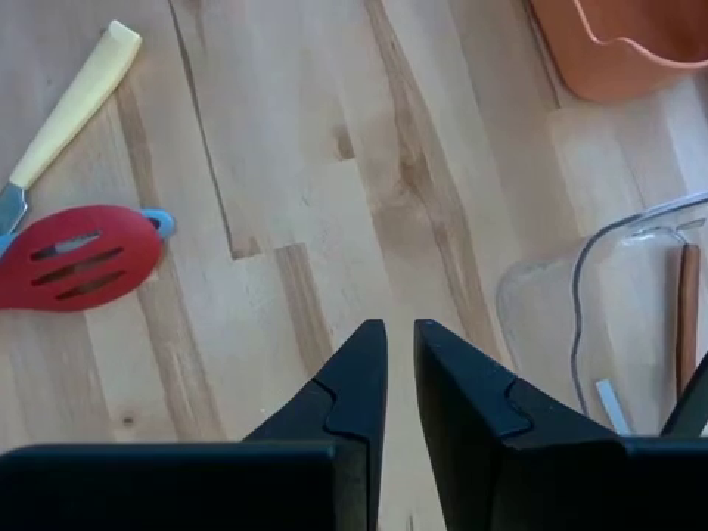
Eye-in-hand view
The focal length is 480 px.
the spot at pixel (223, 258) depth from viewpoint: 29 centimeters
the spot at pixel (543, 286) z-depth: 31 centimeters
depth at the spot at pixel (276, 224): 29 centimeters
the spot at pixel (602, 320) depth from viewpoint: 31 centimeters
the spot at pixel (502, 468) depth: 6 centimeters
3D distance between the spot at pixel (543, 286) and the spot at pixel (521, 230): 4 centimeters
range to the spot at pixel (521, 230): 31 centimeters
